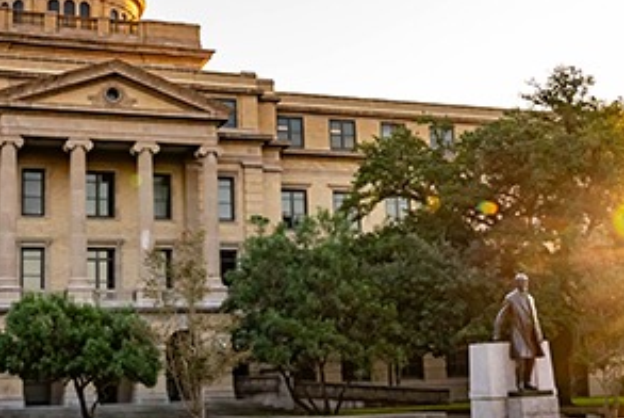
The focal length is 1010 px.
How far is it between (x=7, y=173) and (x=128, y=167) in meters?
7.18

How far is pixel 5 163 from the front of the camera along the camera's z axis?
4817cm

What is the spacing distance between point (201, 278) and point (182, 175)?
1275 inches

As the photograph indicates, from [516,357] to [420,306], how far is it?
21.0 m

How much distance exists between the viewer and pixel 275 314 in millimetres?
36531

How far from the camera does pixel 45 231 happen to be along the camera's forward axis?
5114 centimetres

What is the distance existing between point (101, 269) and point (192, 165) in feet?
24.1

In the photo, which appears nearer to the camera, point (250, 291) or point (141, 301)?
point (250, 291)

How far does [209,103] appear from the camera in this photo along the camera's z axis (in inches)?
2046

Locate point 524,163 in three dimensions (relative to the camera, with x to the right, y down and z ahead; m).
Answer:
(7.99, -1.73, 38.22)

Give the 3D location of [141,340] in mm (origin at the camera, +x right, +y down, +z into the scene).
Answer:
(-5634, 4316, 33531)

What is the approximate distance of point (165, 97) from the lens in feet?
168

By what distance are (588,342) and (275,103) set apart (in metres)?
33.9

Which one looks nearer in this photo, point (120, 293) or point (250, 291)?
point (250, 291)

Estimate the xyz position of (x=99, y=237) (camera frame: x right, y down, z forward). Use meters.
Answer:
(-10.89, 1.46, 51.57)

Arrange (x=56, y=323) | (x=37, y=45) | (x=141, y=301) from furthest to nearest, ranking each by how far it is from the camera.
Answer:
(x=37, y=45) → (x=141, y=301) → (x=56, y=323)

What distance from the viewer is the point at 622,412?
132 ft

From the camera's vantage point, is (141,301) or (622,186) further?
(141,301)

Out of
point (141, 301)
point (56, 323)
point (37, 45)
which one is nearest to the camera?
point (56, 323)

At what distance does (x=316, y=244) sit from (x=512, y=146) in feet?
27.1

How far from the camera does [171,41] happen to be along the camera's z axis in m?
60.2

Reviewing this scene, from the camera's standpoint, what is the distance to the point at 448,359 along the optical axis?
2277 inches

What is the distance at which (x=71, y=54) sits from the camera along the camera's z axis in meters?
57.9
